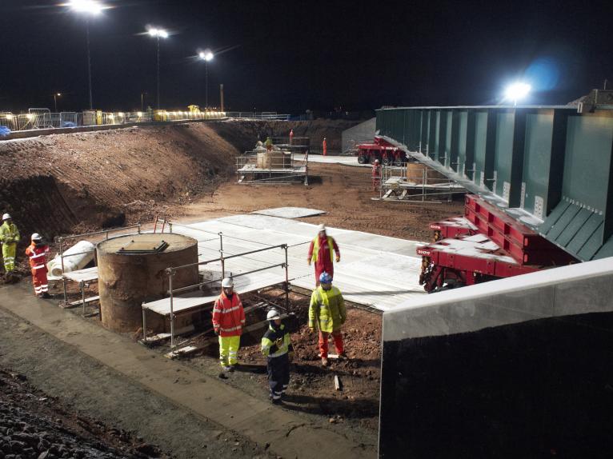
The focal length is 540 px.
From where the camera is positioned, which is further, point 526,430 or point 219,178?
point 219,178

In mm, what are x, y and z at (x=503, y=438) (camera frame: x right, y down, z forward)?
(1617, 1715, 4422)

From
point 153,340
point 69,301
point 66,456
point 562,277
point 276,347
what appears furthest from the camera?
point 69,301

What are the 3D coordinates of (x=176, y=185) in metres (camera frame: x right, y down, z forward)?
(-7.13, -2.44, 29.58)

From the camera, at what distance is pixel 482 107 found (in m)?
9.70

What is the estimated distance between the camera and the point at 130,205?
23.7 m

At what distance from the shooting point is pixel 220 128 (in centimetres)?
5291

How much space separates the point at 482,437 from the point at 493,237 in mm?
7051

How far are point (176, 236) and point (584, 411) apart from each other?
10211mm

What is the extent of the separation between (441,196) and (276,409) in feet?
67.8

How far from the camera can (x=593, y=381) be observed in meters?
4.06

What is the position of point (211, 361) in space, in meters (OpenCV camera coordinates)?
(-1.69, 2.34, 9.60)

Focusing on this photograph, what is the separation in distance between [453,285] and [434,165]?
165 inches

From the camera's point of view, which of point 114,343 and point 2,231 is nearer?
point 114,343

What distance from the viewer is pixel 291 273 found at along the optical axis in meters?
14.1

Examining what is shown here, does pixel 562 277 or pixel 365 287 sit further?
pixel 365 287

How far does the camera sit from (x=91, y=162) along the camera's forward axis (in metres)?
24.7

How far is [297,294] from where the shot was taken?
41.8 feet

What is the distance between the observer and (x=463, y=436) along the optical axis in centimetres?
459

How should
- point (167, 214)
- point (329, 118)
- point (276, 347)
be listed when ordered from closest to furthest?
point (276, 347) < point (167, 214) < point (329, 118)

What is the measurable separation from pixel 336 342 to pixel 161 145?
2784 cm

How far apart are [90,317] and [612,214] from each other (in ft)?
33.8

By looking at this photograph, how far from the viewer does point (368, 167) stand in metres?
42.1
